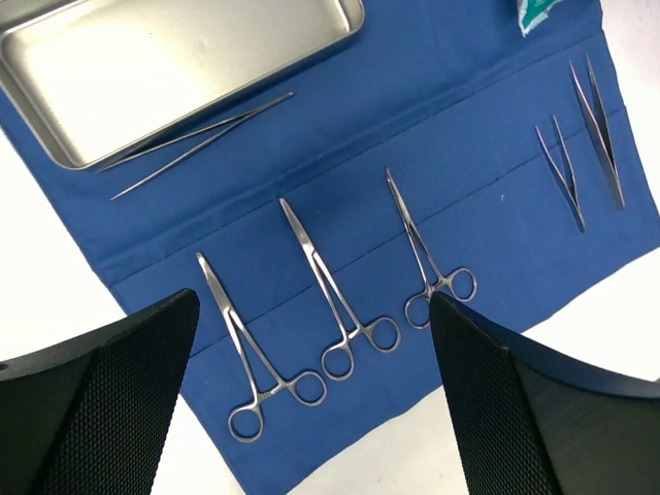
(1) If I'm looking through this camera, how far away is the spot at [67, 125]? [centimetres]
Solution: 23.8
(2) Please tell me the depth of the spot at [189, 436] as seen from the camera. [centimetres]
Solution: 28.3
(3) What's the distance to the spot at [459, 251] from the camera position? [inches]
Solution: 12.4
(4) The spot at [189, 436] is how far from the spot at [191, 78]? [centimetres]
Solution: 24.2
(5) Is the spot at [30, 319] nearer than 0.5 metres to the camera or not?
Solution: Yes.
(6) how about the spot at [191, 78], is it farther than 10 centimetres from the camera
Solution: Yes.
